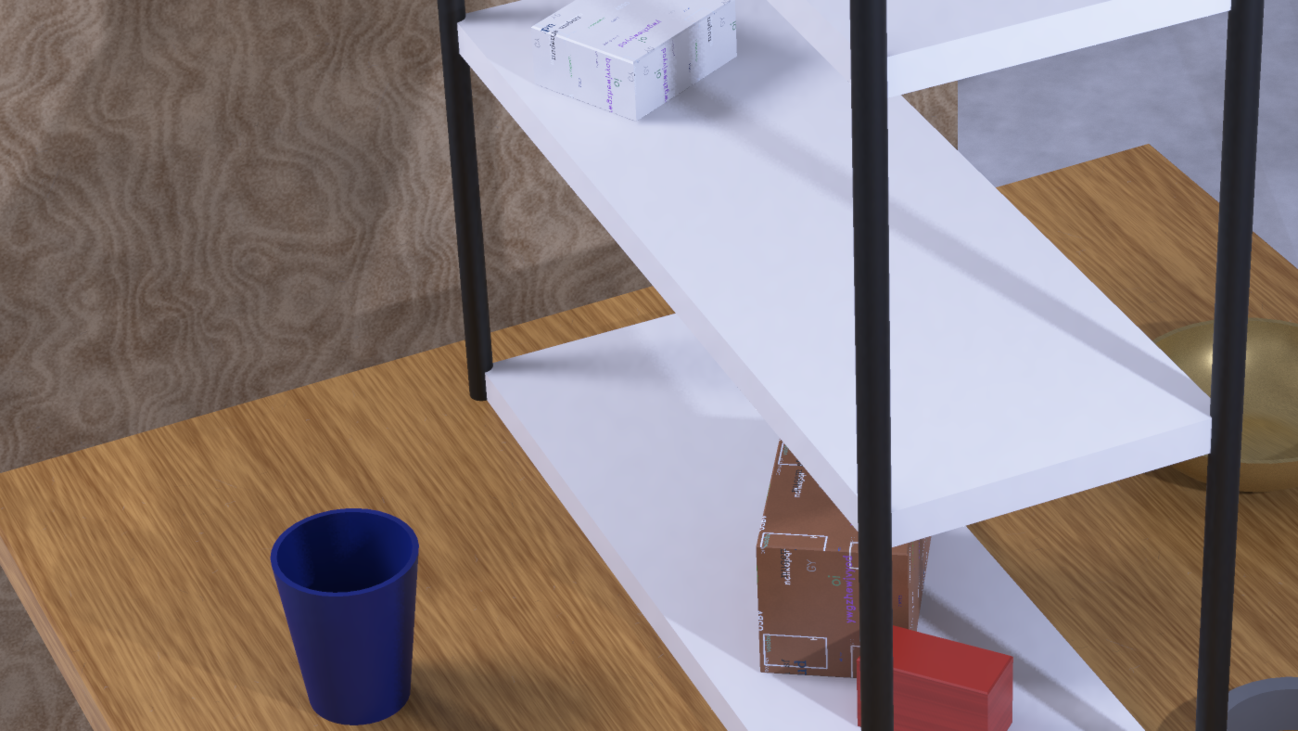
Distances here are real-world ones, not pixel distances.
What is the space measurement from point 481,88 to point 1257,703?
0.74 m

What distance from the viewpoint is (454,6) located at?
6.242ft

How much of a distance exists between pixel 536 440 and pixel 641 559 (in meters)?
0.12

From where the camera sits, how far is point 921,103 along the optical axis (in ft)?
8.08

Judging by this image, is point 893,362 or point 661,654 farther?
point 661,654

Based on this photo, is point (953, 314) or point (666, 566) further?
point (666, 566)

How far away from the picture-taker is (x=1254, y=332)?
1993mm

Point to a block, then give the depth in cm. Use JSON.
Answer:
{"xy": [947, 685], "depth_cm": 172.5}

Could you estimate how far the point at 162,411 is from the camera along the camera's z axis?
7.632 ft

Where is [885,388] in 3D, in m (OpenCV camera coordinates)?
(0.093, 0.009, 1.504)

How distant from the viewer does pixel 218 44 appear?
87.29 inches

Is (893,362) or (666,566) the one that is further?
(666,566)

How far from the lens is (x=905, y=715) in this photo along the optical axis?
68.75 inches

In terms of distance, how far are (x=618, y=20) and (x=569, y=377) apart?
9.86 inches

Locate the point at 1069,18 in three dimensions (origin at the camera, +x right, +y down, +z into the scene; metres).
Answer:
(0.159, -0.132, 1.457)

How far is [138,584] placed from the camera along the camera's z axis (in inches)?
75.14

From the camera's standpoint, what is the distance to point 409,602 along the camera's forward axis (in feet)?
5.85

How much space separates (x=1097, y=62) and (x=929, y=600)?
1.83 meters
